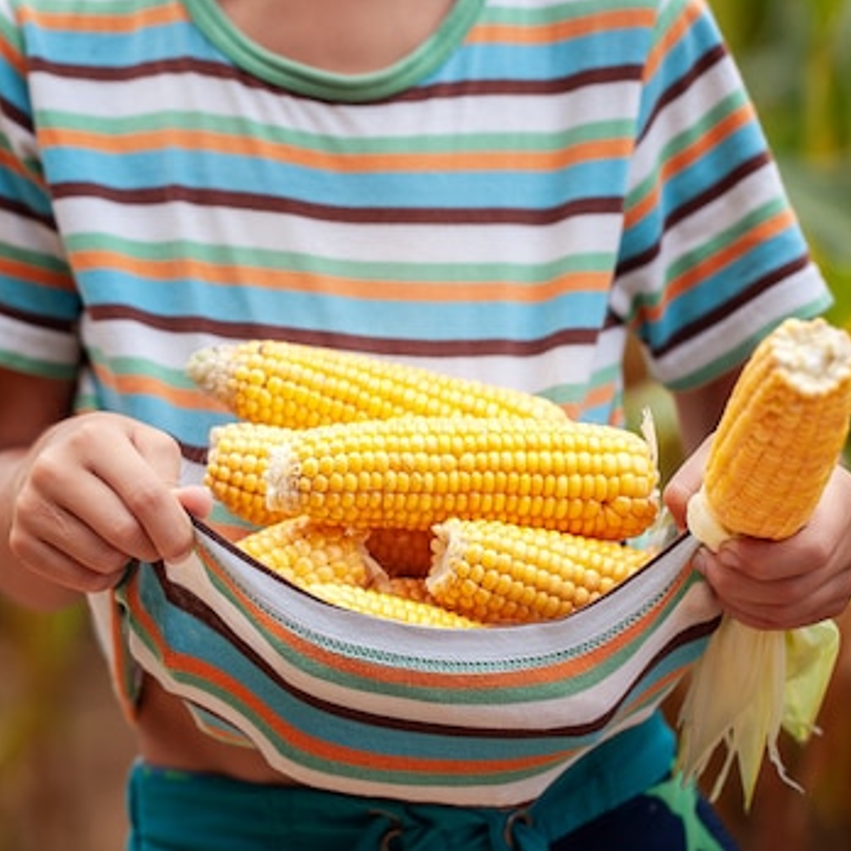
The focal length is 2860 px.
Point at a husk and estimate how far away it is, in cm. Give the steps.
Pixel: (751, 688)
Opposite edges: (703, 500), (744, 805)
Apparent size = √((744 - 703)² + (805 - 500)²) = 308 px
Real size ≈ 12.0 cm
Distance from the camera = focal length · real size / apparent size = 2860 · 12.0 / 308 = 111.4 cm
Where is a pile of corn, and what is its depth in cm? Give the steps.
Pixel: (424, 487)
Opposite edges: (213, 434), (649, 556)
Apparent size = √((649 - 213)² + (556 - 434)²) = 453 px
Real size ≈ 16.8 cm
Distance from the camera = focal length · real size / apparent size = 2860 · 16.8 / 453 = 106.1 cm
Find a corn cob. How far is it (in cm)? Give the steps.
Pixel: (771, 507)
Opposite edges: (747, 805), (800, 321)
Apparent size = √((800 - 747)² + (805 - 321)²) = 487 px
Real size ≈ 17.0 cm
Distance from the camera = focal length · real size / apparent size = 2860 · 17.0 / 487 = 99.8 cm
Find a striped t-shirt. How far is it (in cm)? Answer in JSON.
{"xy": [333, 177], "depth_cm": 117.5}
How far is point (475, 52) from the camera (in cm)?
118.4
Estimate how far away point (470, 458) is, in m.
1.05
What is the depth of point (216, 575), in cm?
102.4
